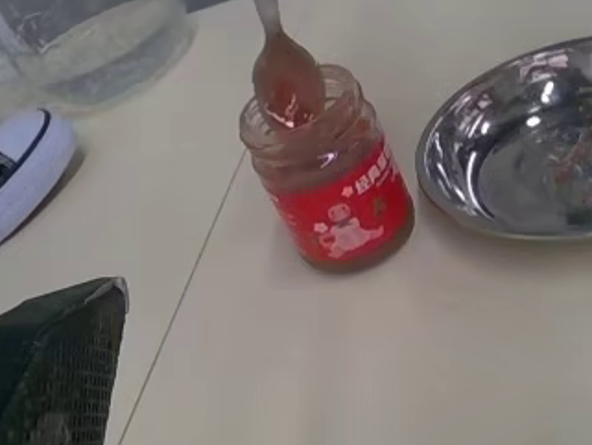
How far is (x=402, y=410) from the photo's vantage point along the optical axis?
0.857ft

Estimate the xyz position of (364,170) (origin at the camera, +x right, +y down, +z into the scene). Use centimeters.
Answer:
(2.8, -2.1, 29.8)

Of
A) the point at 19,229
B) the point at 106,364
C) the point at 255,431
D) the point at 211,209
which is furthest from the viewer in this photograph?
the point at 19,229

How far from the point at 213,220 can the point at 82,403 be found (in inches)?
12.85

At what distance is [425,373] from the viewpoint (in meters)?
0.269

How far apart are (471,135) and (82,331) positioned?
0.945 ft

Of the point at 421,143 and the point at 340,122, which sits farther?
the point at 421,143

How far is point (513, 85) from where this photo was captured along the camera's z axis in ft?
1.150

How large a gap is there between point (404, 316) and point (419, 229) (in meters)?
0.052

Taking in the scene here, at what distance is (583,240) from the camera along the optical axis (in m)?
0.264

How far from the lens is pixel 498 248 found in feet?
0.992

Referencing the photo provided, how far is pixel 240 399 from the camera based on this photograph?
0.975 ft

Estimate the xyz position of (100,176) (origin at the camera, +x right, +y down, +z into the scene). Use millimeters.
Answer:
(-135, -32, 510)

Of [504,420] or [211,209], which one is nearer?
[504,420]

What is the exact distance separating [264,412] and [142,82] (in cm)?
38.5

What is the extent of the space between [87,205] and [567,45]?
0.309 metres

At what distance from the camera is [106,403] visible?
93mm

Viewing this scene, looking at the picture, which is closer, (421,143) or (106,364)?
(106,364)

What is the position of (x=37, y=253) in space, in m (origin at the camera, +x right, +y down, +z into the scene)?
(-0.161, 0.020, 0.459)

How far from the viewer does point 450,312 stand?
0.287 meters

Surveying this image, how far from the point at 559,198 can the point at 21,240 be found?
1.127 ft

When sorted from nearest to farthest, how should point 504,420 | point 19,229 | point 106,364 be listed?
1. point 106,364
2. point 504,420
3. point 19,229

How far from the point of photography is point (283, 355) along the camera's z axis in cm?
30.7
